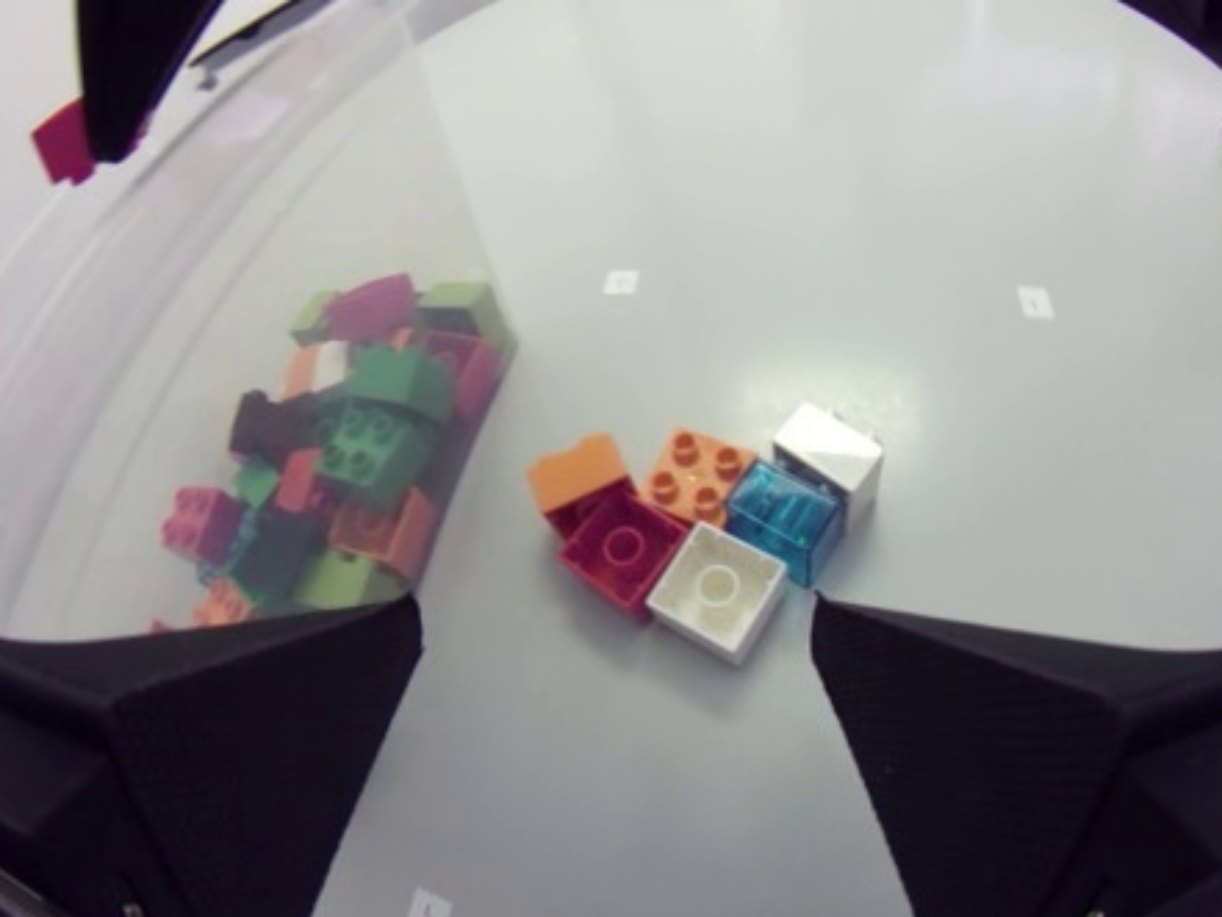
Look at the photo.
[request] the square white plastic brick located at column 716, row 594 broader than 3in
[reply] no
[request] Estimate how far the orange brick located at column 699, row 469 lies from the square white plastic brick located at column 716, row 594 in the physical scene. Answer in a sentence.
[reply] The real-world distance between the square white plastic brick located at column 716, row 594 and the orange brick located at column 699, row 469 is approximately 4.6cm.
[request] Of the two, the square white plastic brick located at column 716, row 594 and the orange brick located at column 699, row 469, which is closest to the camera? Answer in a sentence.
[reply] Comparing the square white plastic brick located at column 716, row 594 with the orange brick located at column 699, row 469, the nearer to the camera is the square white plastic brick.
